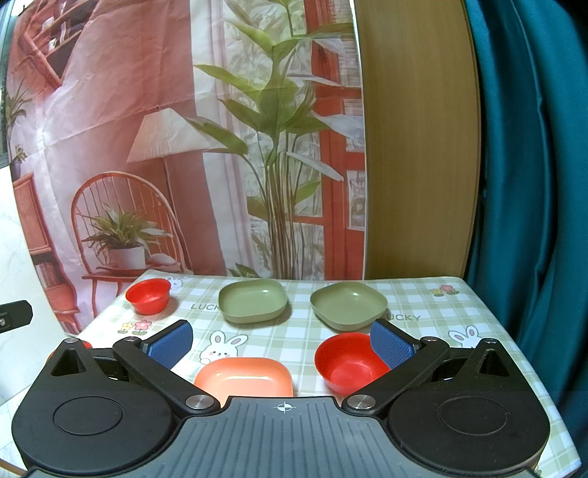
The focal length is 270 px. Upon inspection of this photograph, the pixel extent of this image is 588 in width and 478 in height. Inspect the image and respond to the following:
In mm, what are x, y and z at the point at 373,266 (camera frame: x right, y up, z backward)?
(262, -25, -754)

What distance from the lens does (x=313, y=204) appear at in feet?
2.232

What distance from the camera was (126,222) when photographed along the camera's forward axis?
2.483ft

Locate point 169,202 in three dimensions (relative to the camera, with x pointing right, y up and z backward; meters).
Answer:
(-0.309, 0.152, -0.719)

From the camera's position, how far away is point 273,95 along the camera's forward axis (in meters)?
0.564

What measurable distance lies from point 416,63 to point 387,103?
14.3 cm

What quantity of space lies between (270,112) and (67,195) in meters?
0.703

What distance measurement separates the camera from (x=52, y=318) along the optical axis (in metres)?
0.945

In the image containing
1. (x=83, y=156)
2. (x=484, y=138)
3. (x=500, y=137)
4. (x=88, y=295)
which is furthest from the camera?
(x=88, y=295)

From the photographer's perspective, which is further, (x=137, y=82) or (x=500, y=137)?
(x=137, y=82)

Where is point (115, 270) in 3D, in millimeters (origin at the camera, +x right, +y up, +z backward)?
(-582, -44, -857)

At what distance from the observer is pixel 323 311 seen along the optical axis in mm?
583

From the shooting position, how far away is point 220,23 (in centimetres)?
47.5

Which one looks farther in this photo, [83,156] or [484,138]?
[83,156]

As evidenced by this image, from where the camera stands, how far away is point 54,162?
642mm

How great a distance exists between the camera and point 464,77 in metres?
0.465

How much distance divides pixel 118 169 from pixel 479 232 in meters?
1.020

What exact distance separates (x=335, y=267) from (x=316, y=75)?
1.634 ft

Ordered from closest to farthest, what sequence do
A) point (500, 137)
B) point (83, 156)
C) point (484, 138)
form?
point (500, 137), point (484, 138), point (83, 156)

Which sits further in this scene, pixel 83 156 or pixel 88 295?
pixel 88 295

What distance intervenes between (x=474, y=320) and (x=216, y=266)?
2.348 ft

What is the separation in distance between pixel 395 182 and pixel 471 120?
0.921ft

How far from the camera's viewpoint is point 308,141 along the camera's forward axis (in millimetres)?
609
